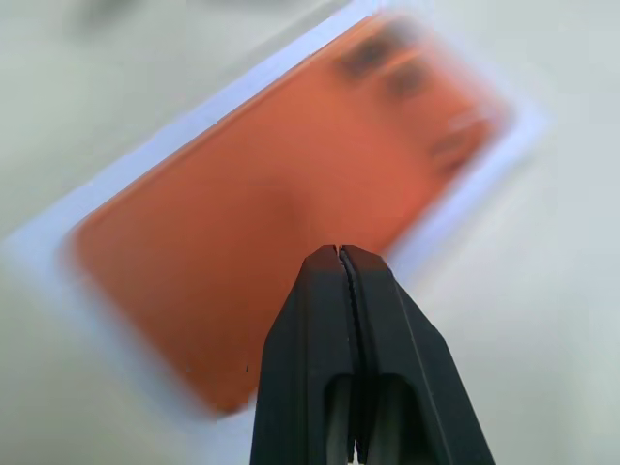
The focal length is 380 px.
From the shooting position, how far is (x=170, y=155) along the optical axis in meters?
0.123

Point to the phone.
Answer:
(263, 243)

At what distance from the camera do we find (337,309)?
0.222ft

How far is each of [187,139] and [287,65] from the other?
0.190 feet

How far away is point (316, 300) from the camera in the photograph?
69 mm

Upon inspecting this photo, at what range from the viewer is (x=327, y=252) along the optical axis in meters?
0.089

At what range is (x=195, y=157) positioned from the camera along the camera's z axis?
0.116 metres

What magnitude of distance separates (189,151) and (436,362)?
92mm

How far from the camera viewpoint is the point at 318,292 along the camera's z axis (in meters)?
0.071

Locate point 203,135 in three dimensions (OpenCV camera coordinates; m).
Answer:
(-0.032, -0.031, 0.123)

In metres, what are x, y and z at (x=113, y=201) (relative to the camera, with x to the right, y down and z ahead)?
(-0.053, -0.008, 0.106)

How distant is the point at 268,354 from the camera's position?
6.3 cm

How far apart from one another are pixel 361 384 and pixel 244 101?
0.409ft

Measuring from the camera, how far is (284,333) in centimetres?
6.6

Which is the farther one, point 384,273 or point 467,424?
point 384,273

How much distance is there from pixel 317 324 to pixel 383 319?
1.1cm
